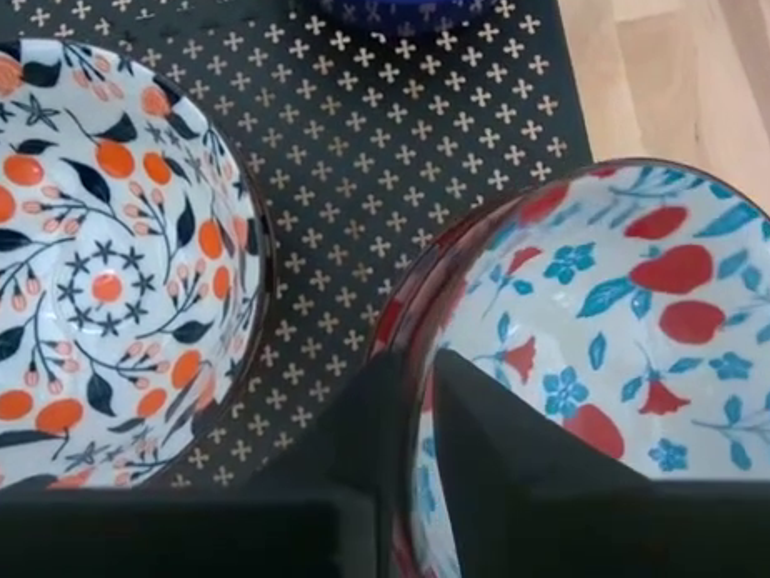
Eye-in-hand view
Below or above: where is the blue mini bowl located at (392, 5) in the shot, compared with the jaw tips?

above

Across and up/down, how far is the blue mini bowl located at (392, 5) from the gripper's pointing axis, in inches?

0.1 inches to the left and 3.0 inches up

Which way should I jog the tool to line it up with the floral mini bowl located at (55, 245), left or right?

left

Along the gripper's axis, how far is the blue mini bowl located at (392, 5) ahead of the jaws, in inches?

3.4 inches

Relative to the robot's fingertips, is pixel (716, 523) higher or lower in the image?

lower

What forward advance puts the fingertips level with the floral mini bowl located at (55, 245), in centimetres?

7.2 centimetres

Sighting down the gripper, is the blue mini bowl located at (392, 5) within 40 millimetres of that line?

no

